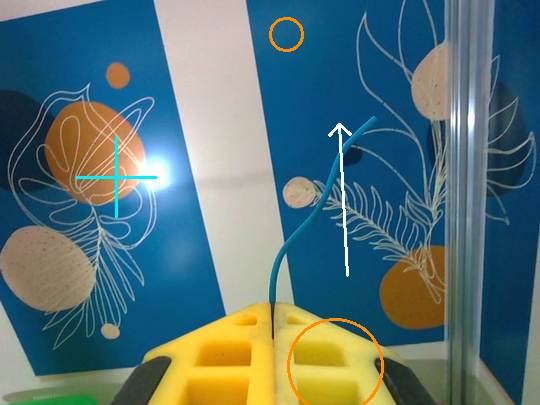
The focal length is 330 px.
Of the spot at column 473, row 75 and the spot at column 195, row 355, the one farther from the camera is the spot at column 473, row 75.
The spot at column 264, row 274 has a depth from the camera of 56 centimetres.
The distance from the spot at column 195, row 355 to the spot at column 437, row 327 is 62 centimetres.
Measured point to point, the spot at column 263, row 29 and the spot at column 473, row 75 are 28 centimetres apart.
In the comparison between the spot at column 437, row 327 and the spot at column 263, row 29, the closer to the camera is the spot at column 263, row 29.
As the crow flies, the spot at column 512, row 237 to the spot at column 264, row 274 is 35 centimetres.
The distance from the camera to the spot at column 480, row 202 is 46 centimetres.
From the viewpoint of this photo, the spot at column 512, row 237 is 41 centimetres away.
